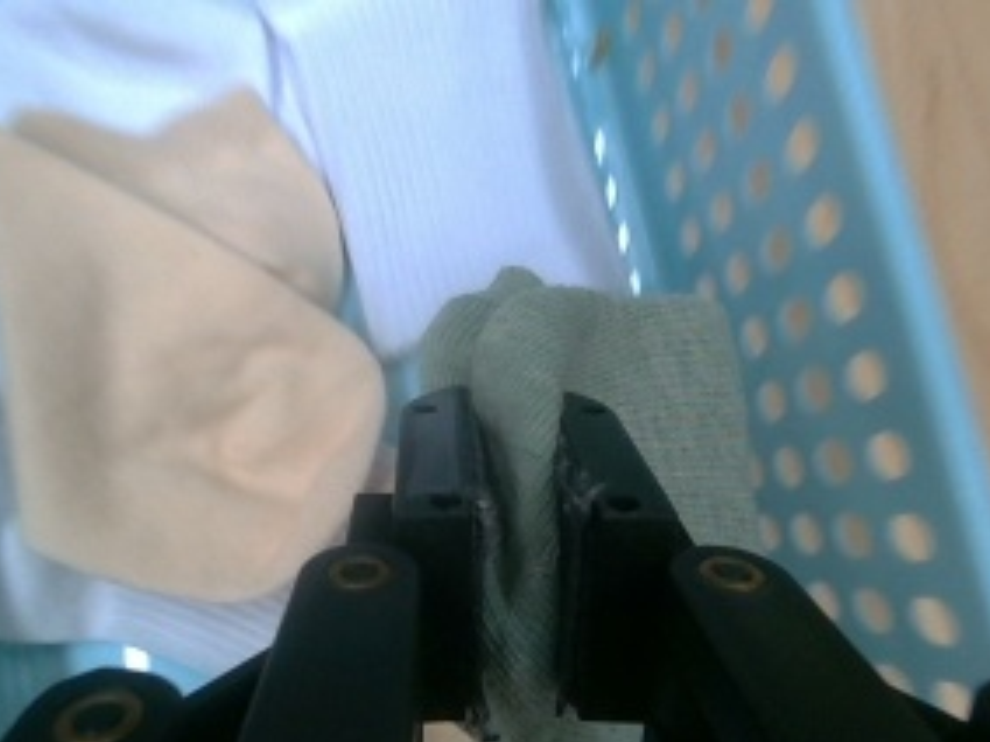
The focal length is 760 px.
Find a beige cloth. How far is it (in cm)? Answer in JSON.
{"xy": [197, 393], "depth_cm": 18.0}
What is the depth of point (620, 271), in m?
0.20
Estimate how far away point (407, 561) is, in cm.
7.3
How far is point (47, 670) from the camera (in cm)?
18.5
